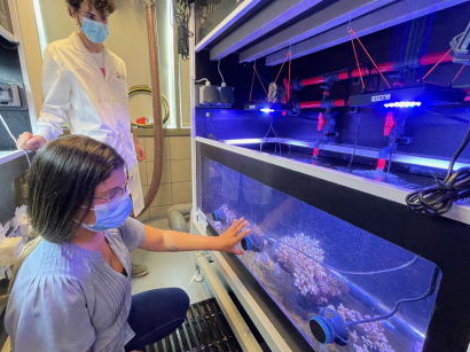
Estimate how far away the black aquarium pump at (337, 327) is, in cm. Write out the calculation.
Opposite edges: (311, 333), (436, 286)
Real size: about 34.1 cm
Apparent size = sqrt((436 - 311)^2 + (333 - 286)^2) = 134 px
Focal length: about 220 px
Depth = focal length * real size / apparent size = 220 * 34.1 / 134 = 56.0 cm
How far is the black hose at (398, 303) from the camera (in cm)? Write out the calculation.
Opposite edges: (347, 326), (439, 269)
Real size: about 19.0 cm
Apparent size = sqrt((439 - 347)^2 + (326 - 269)^2) = 108 px
Depth = focal length * real size / apparent size = 220 * 19.0 / 108 = 38.7 cm
